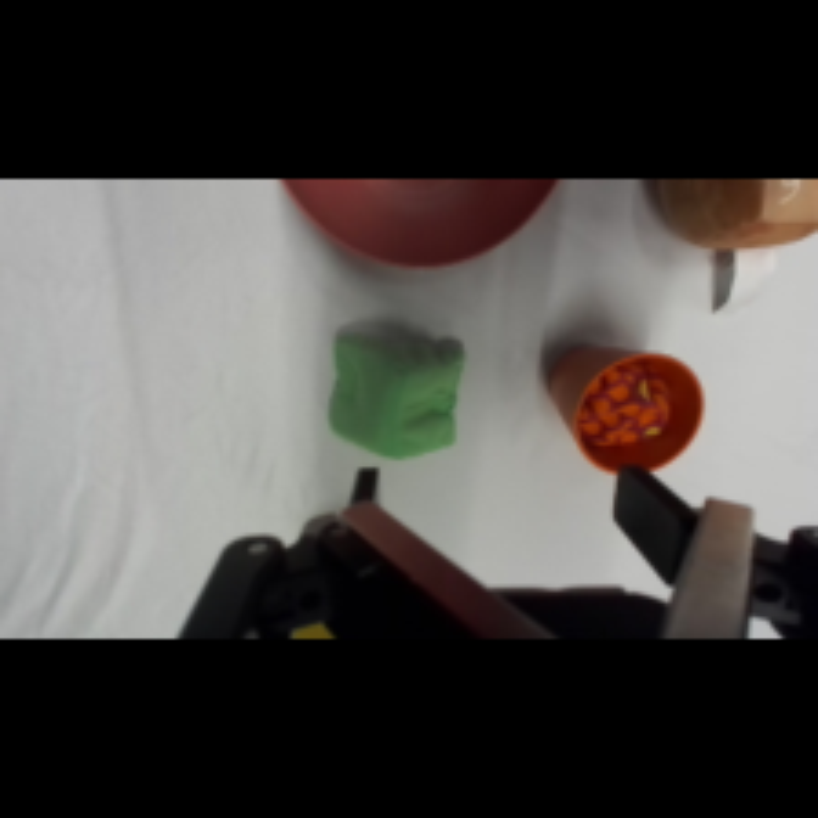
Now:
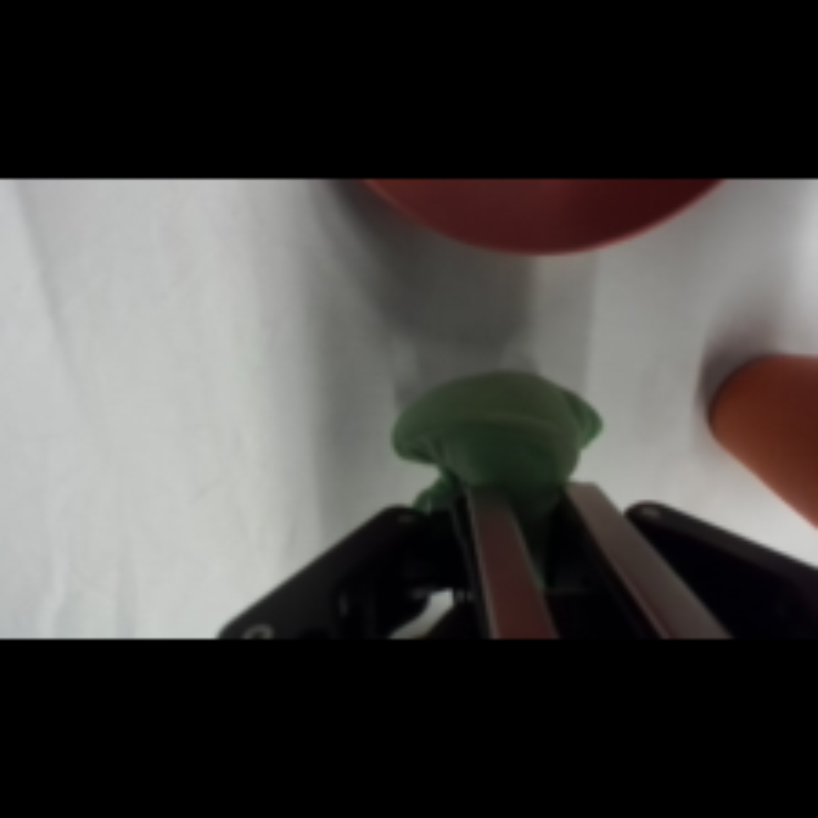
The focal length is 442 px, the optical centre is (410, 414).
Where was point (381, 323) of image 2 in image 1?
[331, 299]
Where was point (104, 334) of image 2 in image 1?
[143, 289]
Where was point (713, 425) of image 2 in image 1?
[551, 391]
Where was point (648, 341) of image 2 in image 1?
[507, 328]
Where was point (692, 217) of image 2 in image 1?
[534, 249]
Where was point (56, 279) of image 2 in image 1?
[116, 249]
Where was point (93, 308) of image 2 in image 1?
[138, 271]
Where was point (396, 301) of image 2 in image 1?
[341, 285]
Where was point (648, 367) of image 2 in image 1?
[507, 345]
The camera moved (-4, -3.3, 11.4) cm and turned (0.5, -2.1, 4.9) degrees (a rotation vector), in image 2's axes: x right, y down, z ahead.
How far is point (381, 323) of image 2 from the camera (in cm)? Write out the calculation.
In image 1: (331, 299)
Lens distortion: small
Corrected for the turn = (331, 299) rotated by (-0.5, 2.1, -4.9) degrees = (338, 310)
Parallax in x = 338 - 381 = -43 px
Pixels from centre = 338 - 410 = -72 px
Depth = (focal length × move right - pixels from centre × move ahead) / parallax = (442 × (-4) - (-72) × 11.4) / (-43) = (-1768 - (-820.8)) / (-43) = -947.2 / (-43) = 22.0 cm
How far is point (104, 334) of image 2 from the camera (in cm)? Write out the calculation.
In image 1: (143, 289)
Lens distortion: small
Corrected for the turn = (143, 289) rotated by (-0.5, 2.1, -4.9) degrees = (156, 318)
Parallax in x = 156 - 104 = 52 px
Pixels from centre = 156 - 410 = -254 px
Depth = (focal length × move right - pixels from centre × move ahead) / parallax = (442 × (-4) - (-254) × 11.4) / 52 = (-1768 - (-2895.6)) / 52 = 1127.6 / 52 = 21.7 cm
